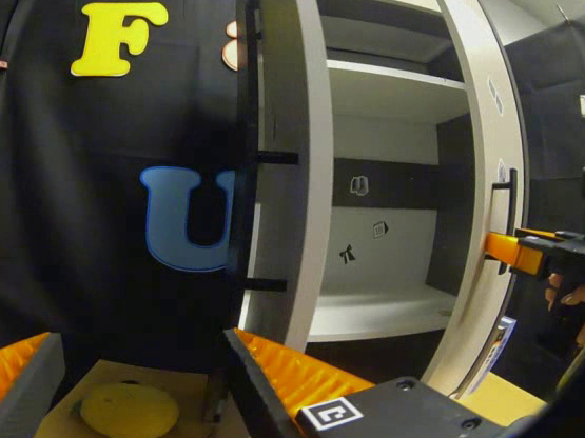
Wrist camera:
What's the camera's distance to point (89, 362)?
~31.0 inches
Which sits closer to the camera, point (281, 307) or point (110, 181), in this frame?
point (281, 307)
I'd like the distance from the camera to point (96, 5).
~28.1 inches
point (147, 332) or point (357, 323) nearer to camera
point (357, 323)
